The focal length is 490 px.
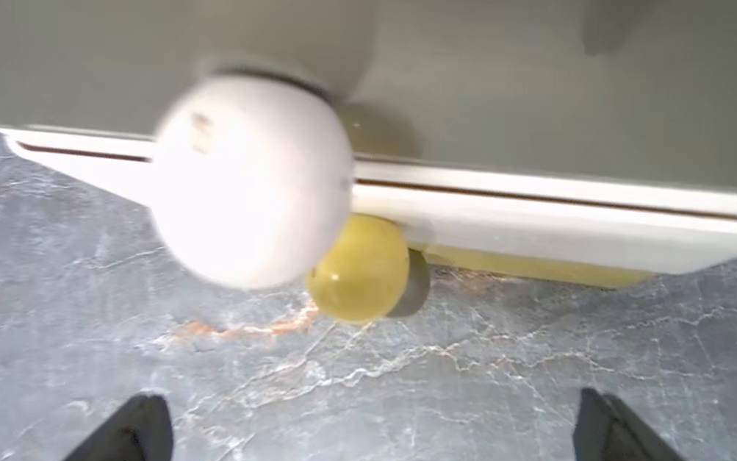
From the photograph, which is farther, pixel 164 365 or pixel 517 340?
pixel 164 365

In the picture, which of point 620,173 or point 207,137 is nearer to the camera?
point 207,137

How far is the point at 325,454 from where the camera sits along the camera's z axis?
9.20 inches

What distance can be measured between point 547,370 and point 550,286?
33mm

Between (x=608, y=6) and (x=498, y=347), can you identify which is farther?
(x=498, y=347)

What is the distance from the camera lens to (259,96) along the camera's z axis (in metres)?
0.059

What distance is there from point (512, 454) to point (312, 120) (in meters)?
0.196

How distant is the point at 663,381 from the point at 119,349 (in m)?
0.252

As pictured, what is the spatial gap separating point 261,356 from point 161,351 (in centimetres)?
5.4

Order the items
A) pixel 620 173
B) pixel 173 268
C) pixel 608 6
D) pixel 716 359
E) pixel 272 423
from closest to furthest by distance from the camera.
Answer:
pixel 608 6
pixel 620 173
pixel 716 359
pixel 272 423
pixel 173 268

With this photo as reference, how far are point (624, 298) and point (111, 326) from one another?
24.9 cm

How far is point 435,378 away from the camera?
0.230m

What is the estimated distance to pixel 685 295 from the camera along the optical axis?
215mm

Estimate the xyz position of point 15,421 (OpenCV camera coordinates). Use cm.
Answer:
(-17.9, 8.8, 26.7)

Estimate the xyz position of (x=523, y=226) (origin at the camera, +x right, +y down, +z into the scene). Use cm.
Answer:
(3.8, -0.2, 12.2)

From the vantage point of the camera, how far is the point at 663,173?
85 millimetres

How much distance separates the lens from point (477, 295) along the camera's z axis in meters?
0.231

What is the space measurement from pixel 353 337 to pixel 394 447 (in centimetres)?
4.5

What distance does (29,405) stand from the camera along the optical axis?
268 mm

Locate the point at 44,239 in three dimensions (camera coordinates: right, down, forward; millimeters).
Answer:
(-184, 3, 284)

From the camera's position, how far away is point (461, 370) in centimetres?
22.8

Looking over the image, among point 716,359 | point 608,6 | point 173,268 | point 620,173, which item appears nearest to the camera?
point 608,6

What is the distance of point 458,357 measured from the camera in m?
0.229
